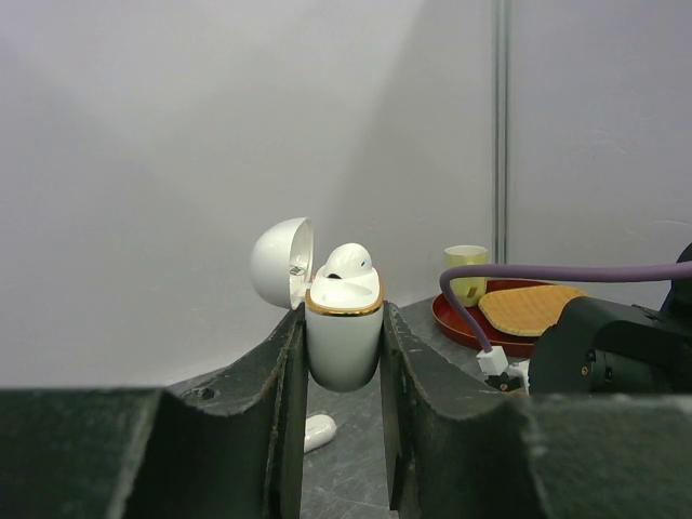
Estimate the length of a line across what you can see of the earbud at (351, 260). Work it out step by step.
Real size ≈ 1.5 cm
Edges: (324, 265), (370, 257)
Apparent size = √((370 - 324)² + (265 - 257)²) = 47 px
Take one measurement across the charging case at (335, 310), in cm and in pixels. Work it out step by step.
Real size ≈ 5.0 cm
Edges: (278, 224), (374, 369)
Apparent size = √((374 - 278)² + (369 - 224)²) = 174 px
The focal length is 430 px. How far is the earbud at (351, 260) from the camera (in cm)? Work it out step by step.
Depth = focal length · real size / apparent size = 430 · 1.5 / 47 = 13.7 cm
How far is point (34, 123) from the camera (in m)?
0.548
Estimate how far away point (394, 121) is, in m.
0.835
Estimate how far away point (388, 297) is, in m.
0.915
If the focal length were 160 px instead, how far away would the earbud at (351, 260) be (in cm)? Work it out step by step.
Depth = focal length · real size / apparent size = 160 · 1.5 / 47 = 5.1 cm
